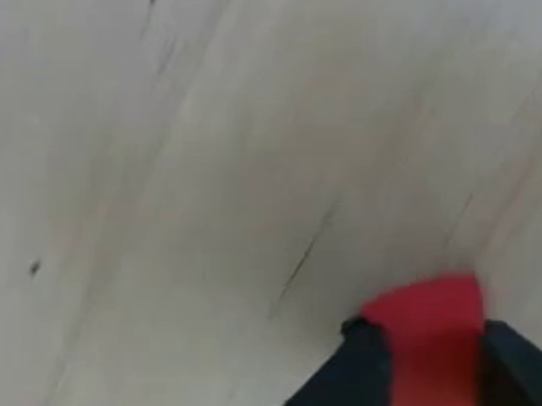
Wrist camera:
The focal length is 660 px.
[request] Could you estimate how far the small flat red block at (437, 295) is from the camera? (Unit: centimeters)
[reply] 10.1 centimeters
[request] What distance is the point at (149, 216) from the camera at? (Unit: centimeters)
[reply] 10.5 centimeters
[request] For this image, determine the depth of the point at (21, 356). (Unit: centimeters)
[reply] 11.1 centimeters
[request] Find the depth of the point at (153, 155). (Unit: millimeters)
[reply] 103 millimeters
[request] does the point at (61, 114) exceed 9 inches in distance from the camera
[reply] no
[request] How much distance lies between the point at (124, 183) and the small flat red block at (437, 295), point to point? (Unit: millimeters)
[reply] 51 millimeters
